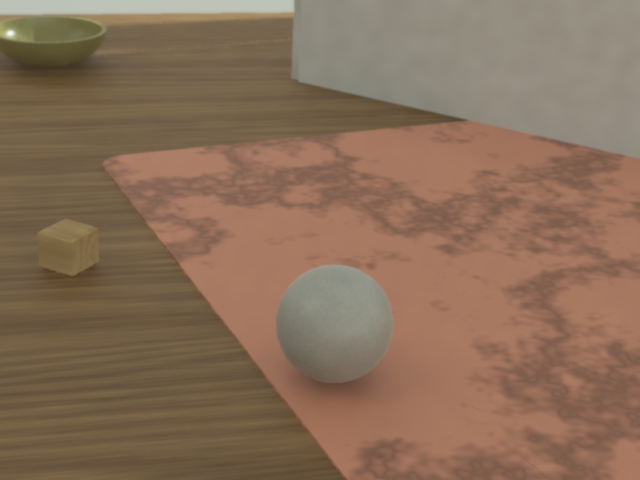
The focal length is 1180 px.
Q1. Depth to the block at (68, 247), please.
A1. 0.499 meters

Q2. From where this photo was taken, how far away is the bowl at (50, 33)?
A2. 0.850 meters

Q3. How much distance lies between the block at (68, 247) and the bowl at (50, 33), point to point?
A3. 0.392 meters

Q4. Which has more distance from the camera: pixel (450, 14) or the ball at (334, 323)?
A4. pixel (450, 14)

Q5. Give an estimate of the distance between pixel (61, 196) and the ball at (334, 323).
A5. 0.234 meters

